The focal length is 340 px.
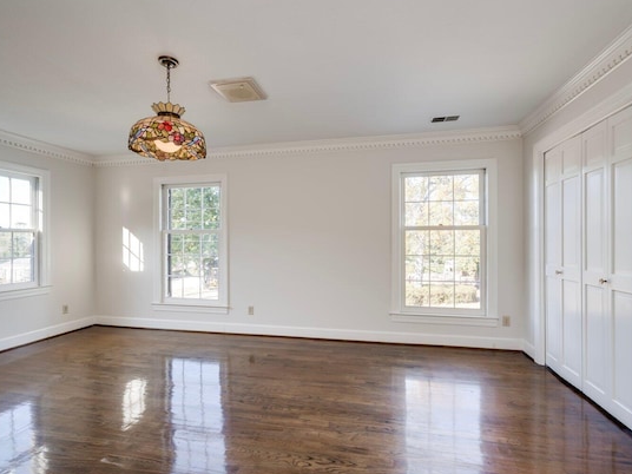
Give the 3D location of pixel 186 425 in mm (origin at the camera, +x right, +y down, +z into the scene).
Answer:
(-883, 1286, 2284)

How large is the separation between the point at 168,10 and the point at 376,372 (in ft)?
10.5

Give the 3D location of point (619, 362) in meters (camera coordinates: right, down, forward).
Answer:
(2.06, 0.85, 2.32)

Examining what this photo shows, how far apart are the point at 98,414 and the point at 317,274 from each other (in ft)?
8.56

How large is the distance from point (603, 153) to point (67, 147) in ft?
19.1

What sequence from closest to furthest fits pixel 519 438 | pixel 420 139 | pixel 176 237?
1. pixel 519 438
2. pixel 420 139
3. pixel 176 237

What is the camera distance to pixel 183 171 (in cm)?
474

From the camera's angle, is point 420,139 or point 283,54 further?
point 420,139

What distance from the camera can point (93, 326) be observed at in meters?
4.94

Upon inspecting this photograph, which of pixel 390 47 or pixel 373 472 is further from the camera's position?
pixel 390 47

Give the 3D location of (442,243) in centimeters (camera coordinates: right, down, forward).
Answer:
(151, 8, 405)

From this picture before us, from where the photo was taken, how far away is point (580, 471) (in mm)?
1855

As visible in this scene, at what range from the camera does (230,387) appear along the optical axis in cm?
287

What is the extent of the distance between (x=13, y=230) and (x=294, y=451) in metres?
4.27

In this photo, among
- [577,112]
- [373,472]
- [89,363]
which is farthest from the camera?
[89,363]

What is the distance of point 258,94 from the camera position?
2.90 meters

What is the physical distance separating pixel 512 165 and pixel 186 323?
15.0ft

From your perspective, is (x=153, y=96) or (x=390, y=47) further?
(x=153, y=96)

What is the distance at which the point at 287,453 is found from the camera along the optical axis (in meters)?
1.98

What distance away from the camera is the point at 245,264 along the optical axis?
4.51 meters

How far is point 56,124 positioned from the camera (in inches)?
142

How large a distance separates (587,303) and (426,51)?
228cm

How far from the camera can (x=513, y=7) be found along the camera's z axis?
189 cm
